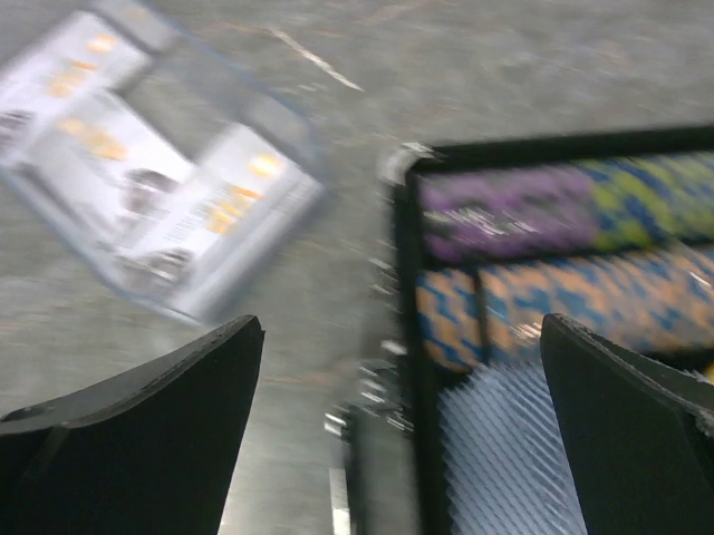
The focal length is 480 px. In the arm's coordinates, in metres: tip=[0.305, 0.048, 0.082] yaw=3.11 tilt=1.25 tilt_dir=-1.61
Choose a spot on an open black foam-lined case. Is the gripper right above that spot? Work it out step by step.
Open black foam-lined case: pixel (408, 279)
Spot straight below the gripper: (401, 345)
Error right in the image ≈ 0.003 m
Error up in the image ≈ 0.026 m
Image right, in the arm's axes = (cos(yaw), sin(yaw)) = (cos(3.11), sin(3.11)) = (-1.000, 0.032)
Image up, in the arm's axes = (-sin(yaw), cos(yaw)) = (-0.032, -1.000)
Move = error right * image right + error up * image up = 0.003 * (-1.000, 0.032) + 0.026 * (-0.032, -1.000) = (-0.004, -0.026) m
Target = tip + move = (0.305, 0.048) + (-0.004, -0.026) = (0.301, 0.022) m
Length of the move = sqrt((-0.004)^2 + (-0.026)^2) = 0.026 m
Lined up (within 0.02 m)? 0.026 >= 0.02, so no
